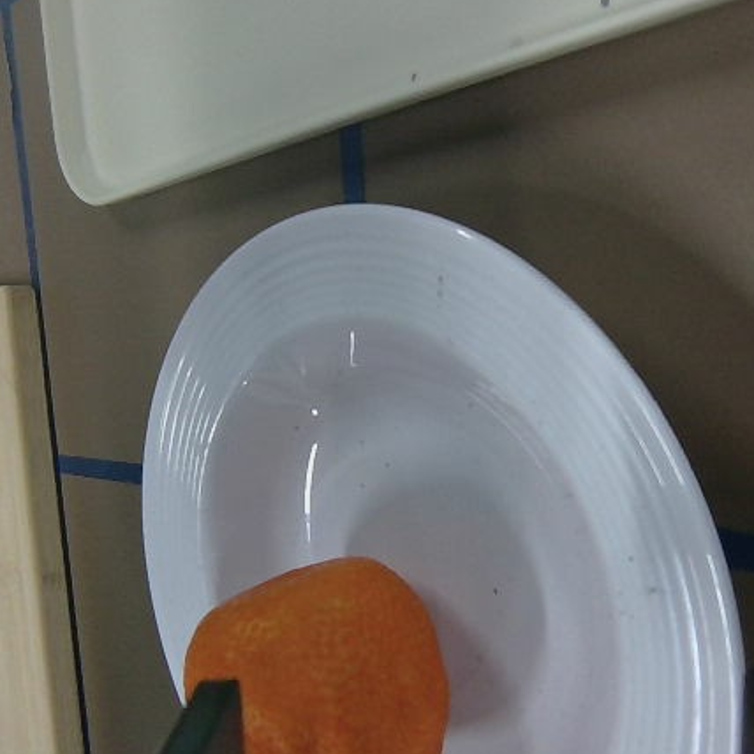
what's the forward distance to the orange located at (330, 652) from the fingertips along the gripper's pointing direction
Use mm.
=> 51 millimetres.
How much must you move, and which ways, to put your fingers on the white round plate located at (381, 390), in mm?
=> Left 26 millimetres, up 50 millimetres, forward 91 millimetres.
Figure out whether the orange located at (330, 652) lies left or right of the hand.
=> Left.
